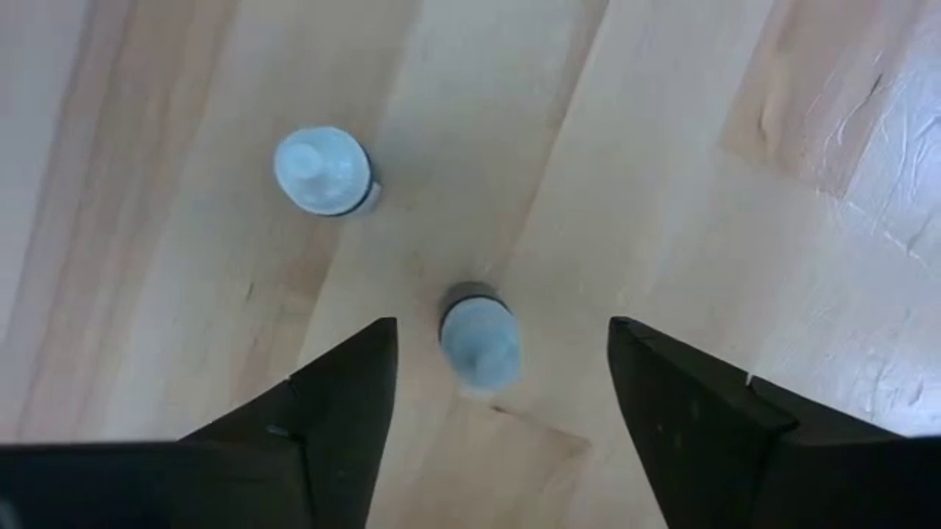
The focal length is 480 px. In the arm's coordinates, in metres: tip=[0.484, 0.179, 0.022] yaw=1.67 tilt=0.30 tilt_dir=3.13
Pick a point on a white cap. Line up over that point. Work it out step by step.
White cap: pixel (321, 162)
Where the gripper would land: (514, 344)
Error right in the picture ≈ -0.038 m
Error up in the picture ≈ 0.037 m
Picture right, in the arm's axes = (cos(yaw), sin(yaw)) = (cos(1.67), sin(1.67)) = (-0.099, 0.995)
Picture up, in the arm's axes = (-sin(yaw), cos(yaw)) = (-0.995, -0.099)
Move = error right * picture right + error up * picture up = -0.038 * (-0.099, 0.995) + 0.037 * (-0.995, -0.099) = (-0.033, -0.041) m
Target = tip + move = (0.484, 0.179) + (-0.033, -0.041) = (0.451, 0.138) m
Length of the move = sqrt((-0.033)^2 + (-0.041)^2) = 0.053 m
Lined up before the move (within 0.02 m)? 0.053 >= 0.02, so no
